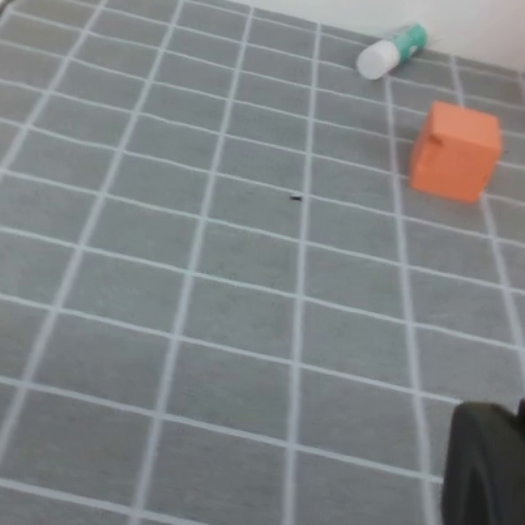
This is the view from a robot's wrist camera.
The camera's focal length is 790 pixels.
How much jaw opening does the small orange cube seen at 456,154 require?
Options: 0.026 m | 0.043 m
0.043 m
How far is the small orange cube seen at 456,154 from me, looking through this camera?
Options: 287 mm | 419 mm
419 mm
